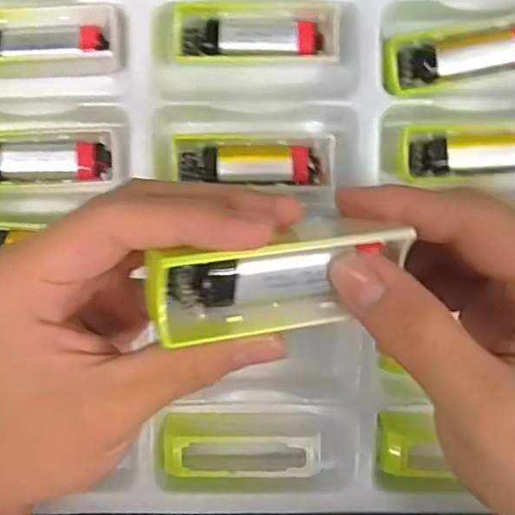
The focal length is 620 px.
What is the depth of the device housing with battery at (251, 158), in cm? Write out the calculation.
Edge pixels: (175, 161), (326, 164)
Real size: about 7.6 cm
Apparent size = sqrt((326 - 175)^2 + (164 - 161)^2) = 151 px
Distance = focal length * real size / apparent size = 620 * 7.6 / 151 = 31.2 cm
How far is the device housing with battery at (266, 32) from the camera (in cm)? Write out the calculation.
Edge pixels: (173, 32), (338, 32)
Real size: about 8.2 cm
Apparent size = 338 - 173 = 165 px
Distance = focal length * real size / apparent size = 620 * 8.2 / 165 = 30.8 cm
